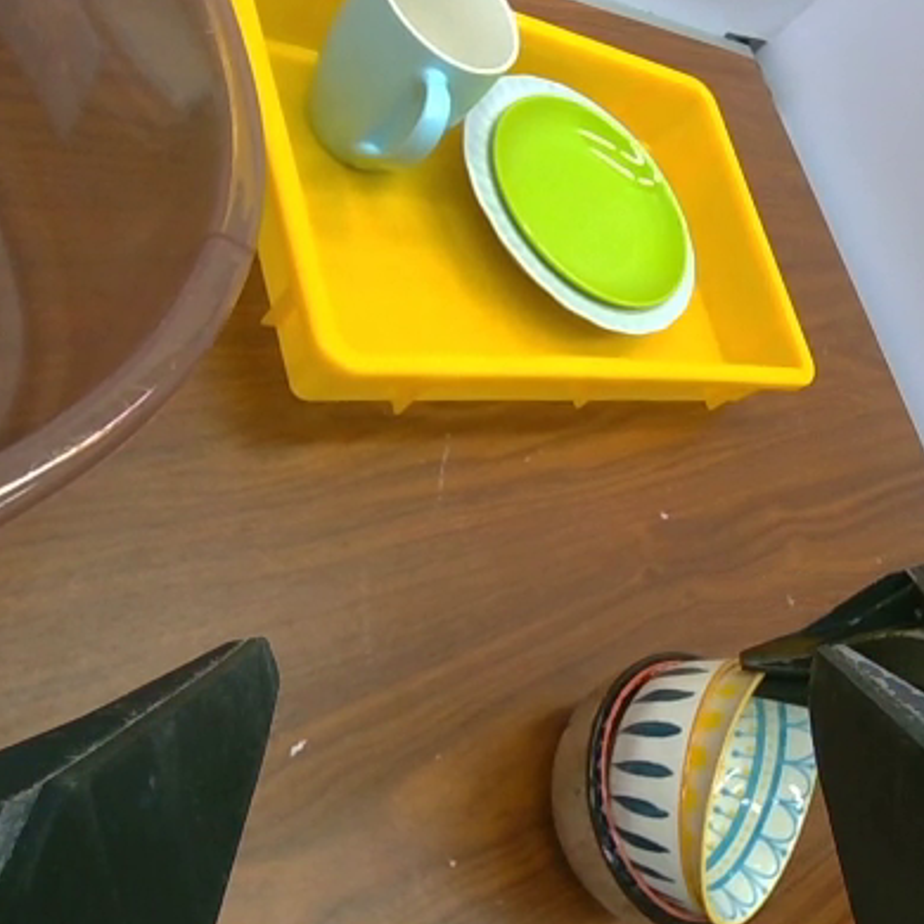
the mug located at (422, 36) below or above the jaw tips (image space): Above
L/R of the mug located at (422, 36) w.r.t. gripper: Left
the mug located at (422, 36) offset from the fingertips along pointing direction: 16.0 in
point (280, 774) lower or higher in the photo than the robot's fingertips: Lower
